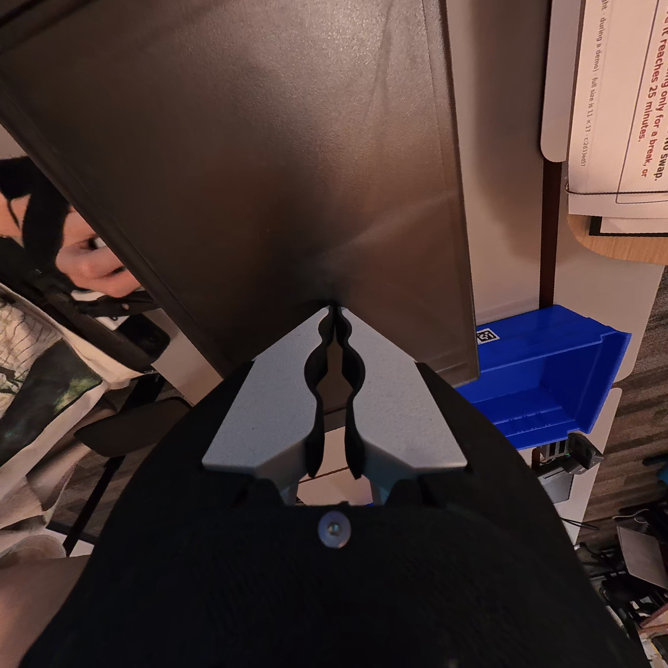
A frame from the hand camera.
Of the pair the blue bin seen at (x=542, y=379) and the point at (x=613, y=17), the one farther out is the blue bin seen at (x=542, y=379).
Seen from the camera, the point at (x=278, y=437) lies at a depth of 7.0 cm.
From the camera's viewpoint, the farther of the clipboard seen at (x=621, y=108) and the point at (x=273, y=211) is the clipboard seen at (x=621, y=108).
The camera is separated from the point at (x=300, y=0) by 9.0 cm.
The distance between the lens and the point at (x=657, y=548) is 272.1 cm.
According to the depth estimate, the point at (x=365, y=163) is 11.7 cm from the camera.
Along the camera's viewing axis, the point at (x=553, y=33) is 25.4 cm out.
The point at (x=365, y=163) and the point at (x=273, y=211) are 4.4 cm apart.
